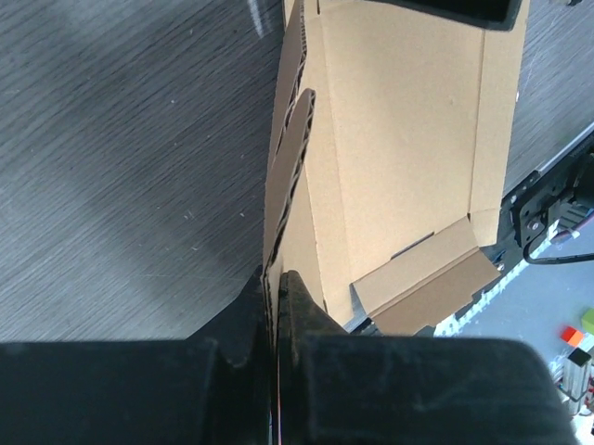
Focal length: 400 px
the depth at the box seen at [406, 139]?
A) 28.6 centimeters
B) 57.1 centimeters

A)

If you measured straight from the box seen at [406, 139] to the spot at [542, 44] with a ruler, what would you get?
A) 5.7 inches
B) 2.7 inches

A)

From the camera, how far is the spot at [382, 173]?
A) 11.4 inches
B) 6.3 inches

A)

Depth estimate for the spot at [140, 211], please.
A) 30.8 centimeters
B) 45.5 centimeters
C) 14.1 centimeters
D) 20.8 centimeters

D)

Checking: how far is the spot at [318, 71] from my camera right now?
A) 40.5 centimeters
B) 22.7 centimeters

B)

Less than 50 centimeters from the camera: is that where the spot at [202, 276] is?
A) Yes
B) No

A)

